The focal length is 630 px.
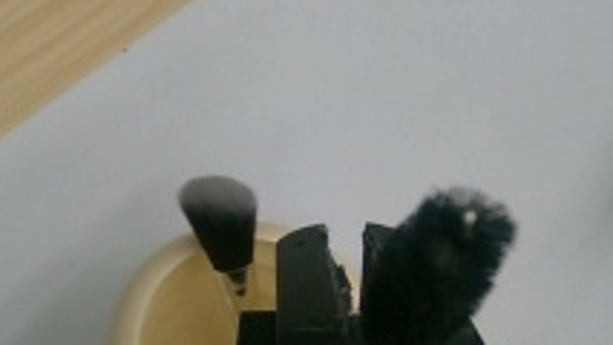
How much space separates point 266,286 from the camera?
25.7 cm

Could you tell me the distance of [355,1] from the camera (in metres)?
0.440

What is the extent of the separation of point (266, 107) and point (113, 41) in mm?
113

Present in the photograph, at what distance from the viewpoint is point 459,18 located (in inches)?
17.81

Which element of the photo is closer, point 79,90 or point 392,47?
point 79,90

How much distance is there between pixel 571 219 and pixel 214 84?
233mm

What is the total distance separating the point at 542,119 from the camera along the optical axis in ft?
1.380

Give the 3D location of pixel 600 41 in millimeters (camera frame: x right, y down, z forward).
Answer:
(212, -94, 468)

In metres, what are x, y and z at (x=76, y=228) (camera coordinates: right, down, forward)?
(-0.120, 0.029, 0.321)

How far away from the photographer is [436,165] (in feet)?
1.266

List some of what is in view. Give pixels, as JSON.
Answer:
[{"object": "cup", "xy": [162, 337]}]

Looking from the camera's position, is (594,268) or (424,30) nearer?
(594,268)

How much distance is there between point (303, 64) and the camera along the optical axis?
0.405 meters

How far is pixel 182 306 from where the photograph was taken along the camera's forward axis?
23.5 centimetres

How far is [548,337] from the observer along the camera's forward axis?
1.124ft

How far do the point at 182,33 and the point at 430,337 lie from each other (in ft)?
1.145

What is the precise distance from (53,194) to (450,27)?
28.4cm

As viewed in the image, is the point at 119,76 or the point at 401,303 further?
the point at 119,76
